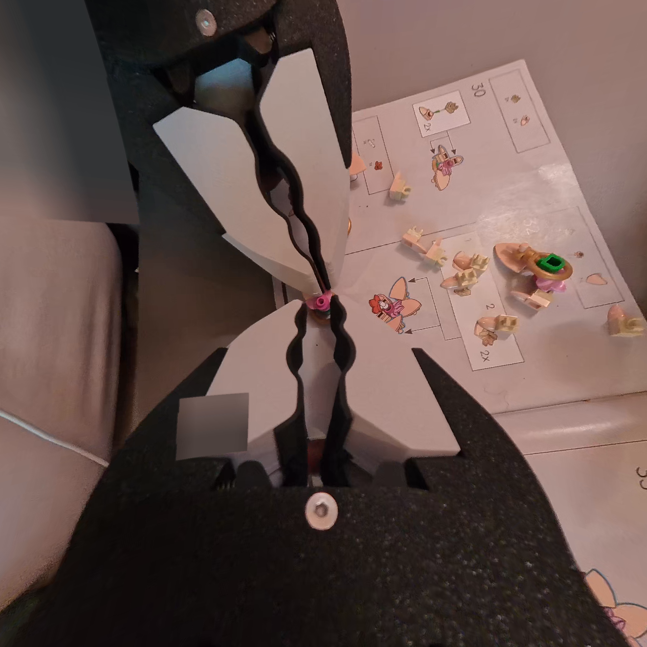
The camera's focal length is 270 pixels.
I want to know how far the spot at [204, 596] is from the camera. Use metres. 0.04 m
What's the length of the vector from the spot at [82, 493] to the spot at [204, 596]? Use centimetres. 15 cm
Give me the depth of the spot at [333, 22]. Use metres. 0.10 m
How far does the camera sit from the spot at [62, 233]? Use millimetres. 159 mm
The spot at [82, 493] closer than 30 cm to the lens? Yep
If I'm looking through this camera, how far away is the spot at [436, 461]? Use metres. 0.06 m
